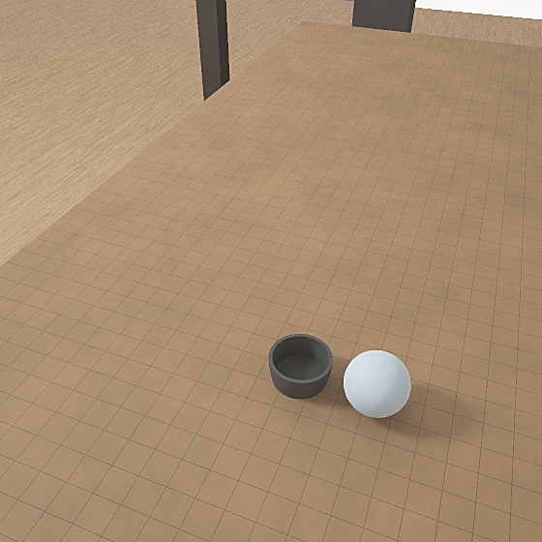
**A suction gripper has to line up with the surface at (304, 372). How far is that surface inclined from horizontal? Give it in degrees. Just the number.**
0

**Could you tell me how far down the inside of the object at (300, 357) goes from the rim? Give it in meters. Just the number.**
0.02

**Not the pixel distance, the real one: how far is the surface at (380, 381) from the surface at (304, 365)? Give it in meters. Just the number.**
0.07

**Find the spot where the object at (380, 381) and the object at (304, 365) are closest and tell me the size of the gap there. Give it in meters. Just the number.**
0.01

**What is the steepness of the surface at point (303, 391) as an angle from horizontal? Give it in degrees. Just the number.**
83

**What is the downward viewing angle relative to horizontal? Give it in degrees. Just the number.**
40

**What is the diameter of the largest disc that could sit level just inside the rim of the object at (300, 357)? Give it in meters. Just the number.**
0.04

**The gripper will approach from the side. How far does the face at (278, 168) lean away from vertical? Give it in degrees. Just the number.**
90

